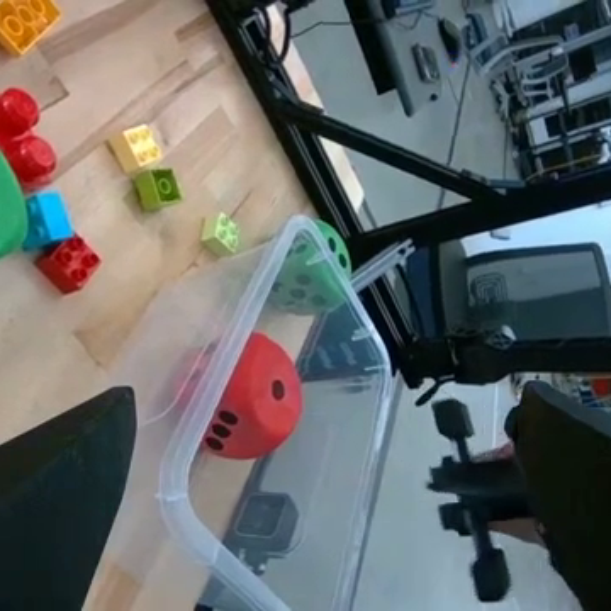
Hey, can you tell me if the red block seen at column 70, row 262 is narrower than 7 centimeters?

Yes

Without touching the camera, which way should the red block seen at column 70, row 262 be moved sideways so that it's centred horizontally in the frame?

Right

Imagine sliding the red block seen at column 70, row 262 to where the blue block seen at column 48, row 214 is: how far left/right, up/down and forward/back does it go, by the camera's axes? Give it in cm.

0.7 centimeters to the left, 2.9 centimeters up, 2.1 centimeters back

